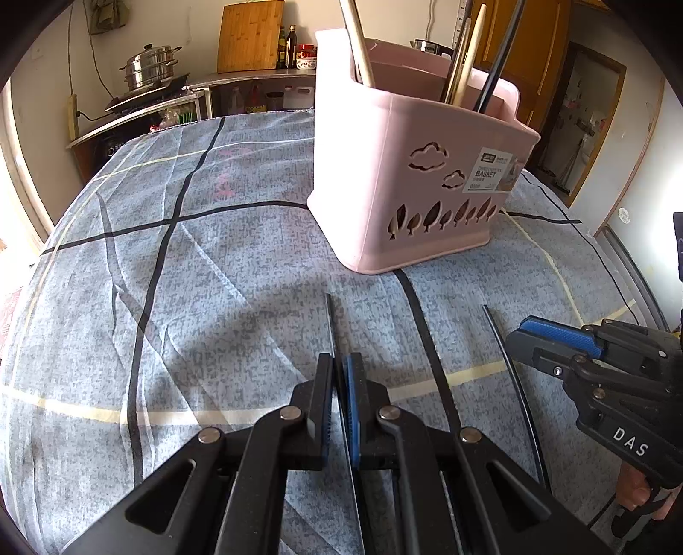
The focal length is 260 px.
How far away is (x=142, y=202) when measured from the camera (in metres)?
0.190

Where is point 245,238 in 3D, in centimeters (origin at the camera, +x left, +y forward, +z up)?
(6.4, 17.1, 3.8)

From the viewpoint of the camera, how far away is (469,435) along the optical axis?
6.4 cm

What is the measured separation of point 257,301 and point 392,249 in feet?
0.287

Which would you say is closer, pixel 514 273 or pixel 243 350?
pixel 243 350

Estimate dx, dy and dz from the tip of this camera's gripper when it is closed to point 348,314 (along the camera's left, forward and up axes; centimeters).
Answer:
(-0.6, 1.2, 2.4)

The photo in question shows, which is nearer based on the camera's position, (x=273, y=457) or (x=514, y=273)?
(x=273, y=457)

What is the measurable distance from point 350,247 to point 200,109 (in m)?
1.044

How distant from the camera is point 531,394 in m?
0.120

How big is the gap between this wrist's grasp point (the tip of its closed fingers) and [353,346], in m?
0.011

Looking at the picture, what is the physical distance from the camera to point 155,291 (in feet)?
0.447

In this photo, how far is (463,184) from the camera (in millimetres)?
136

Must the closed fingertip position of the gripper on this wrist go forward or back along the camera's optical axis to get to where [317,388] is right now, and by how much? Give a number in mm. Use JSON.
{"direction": "back", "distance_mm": 39}

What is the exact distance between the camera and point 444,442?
0.221 feet

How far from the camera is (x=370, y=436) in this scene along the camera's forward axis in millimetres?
72

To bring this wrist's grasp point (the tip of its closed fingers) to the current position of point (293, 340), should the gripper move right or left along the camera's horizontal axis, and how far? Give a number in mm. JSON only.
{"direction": "left", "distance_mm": 22}

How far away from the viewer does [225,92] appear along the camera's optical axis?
2.921 ft

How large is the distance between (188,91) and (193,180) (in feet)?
2.964

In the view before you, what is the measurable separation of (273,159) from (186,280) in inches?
6.39

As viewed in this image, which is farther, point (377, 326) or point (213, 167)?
point (213, 167)

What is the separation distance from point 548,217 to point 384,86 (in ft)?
0.964

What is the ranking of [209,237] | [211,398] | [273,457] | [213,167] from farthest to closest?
[213,167] → [209,237] → [211,398] → [273,457]

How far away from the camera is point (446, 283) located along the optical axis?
0.535ft

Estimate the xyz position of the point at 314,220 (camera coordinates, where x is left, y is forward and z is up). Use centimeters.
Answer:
(1.7, 19.0, 5.4)

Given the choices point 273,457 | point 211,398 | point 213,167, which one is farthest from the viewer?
point 213,167

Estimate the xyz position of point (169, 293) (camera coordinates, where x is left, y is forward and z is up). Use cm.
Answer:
(10.3, 13.7, 0.0)

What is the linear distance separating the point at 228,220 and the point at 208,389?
0.123 meters
